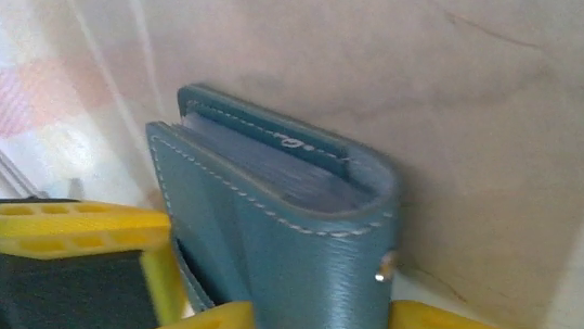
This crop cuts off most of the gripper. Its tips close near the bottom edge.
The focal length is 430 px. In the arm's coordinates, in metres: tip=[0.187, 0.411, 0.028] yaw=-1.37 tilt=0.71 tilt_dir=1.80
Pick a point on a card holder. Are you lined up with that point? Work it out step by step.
Card holder: pixel (286, 226)
Where the gripper would land if lowered straight down: (320, 323)
Offset right in the picture ~ 0.000 m
Offset up in the picture ~ 0.031 m
Picture right, in the arm's axes = (cos(yaw), sin(yaw)) = (cos(-1.37), sin(-1.37)) = (0.199, -0.980)
Picture up, in the arm's axes = (-sin(yaw), cos(yaw)) = (0.980, 0.199)
Move = offset right * picture right + offset up * picture up = 0.000 * (0.199, -0.980) + 0.031 * (0.980, 0.199) = (0.030, 0.006) m
New position = tip + move = (0.187, 0.411) + (0.030, 0.006) = (0.217, 0.417) m
Distance to move = sqrt(0.030**2 + 0.006**2) = 0.031 m
Lined up (within 0.02 m)? 0.031 >= 0.02, so no
